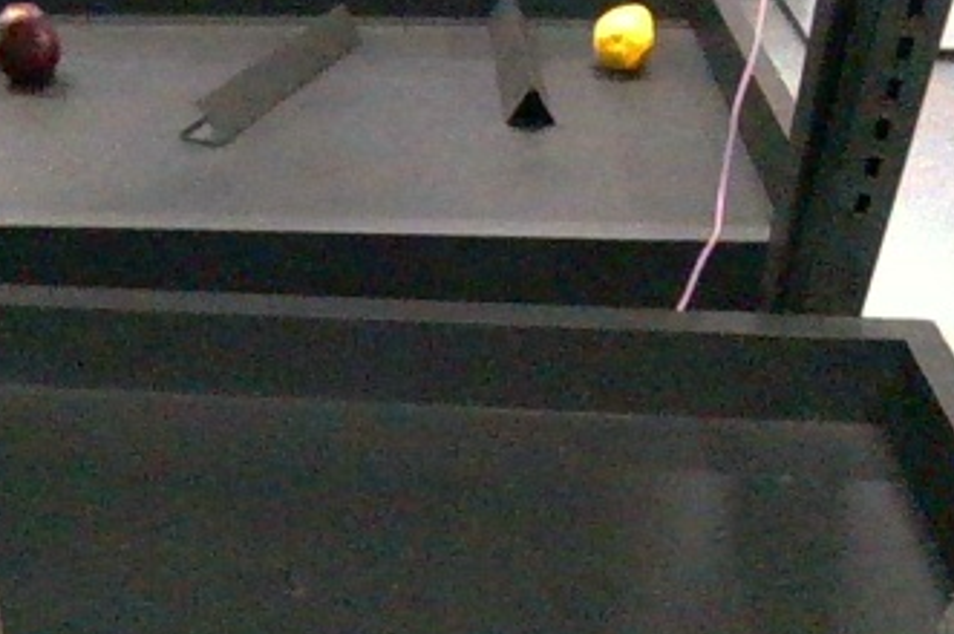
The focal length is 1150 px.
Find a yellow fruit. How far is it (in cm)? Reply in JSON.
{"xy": [621, 36], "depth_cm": 130.0}
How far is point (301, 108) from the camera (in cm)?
124.7
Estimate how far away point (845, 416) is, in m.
0.777
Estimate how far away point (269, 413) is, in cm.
79.1
